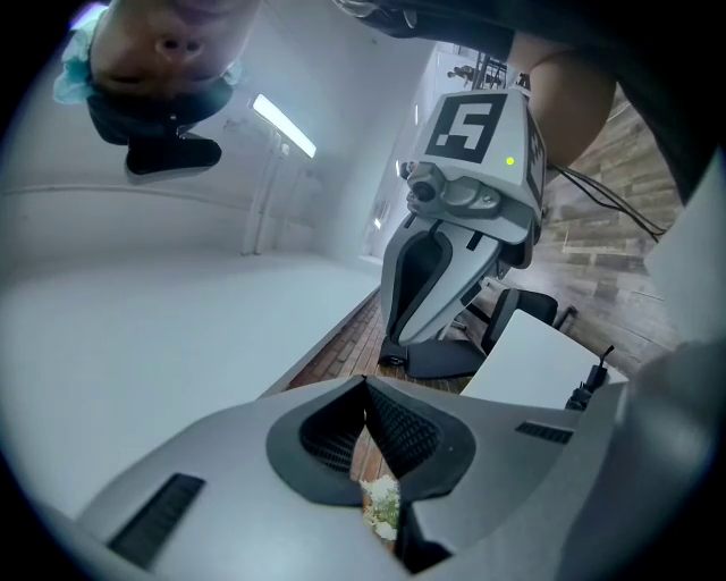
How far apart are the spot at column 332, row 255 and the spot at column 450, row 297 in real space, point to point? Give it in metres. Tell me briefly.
I get 3.36 meters.

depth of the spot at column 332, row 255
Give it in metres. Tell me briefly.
I'd estimate 3.33 meters.

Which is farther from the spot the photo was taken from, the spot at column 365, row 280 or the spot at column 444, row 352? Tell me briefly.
The spot at column 365, row 280 is the more distant one.

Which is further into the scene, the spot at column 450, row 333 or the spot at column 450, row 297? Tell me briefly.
It's the spot at column 450, row 333.

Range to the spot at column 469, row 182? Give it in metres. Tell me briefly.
The spot at column 469, row 182 sits about 0.09 meters away.

